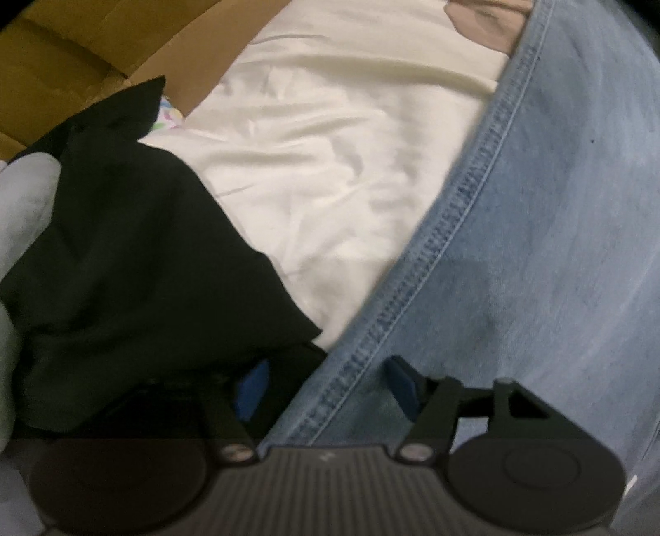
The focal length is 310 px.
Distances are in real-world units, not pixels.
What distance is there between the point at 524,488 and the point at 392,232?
0.444 ft

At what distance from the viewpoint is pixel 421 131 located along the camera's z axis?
0.536ft

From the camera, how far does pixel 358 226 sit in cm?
16.0

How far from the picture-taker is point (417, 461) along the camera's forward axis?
0.184ft

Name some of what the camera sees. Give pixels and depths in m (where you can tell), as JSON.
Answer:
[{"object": "black garment", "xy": [144, 268]}, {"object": "white quilt", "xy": [330, 165], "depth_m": 0.170}, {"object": "pale grey cloth", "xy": [25, 215]}]

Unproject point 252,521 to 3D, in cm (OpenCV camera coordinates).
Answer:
(-1.3, 4.0, 3.8)

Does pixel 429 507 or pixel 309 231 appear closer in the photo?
pixel 429 507

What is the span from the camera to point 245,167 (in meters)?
0.17

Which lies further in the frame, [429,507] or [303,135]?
[303,135]

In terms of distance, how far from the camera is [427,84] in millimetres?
165

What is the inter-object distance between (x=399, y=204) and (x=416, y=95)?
81 mm

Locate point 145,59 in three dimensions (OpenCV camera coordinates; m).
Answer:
(-0.200, -0.243, 0.220)

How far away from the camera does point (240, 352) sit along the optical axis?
0.14 m

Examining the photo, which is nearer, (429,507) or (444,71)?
(429,507)

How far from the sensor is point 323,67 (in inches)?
6.85

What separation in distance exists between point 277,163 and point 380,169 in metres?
0.06

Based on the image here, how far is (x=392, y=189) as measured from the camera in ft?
0.53

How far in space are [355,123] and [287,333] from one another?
0.423ft
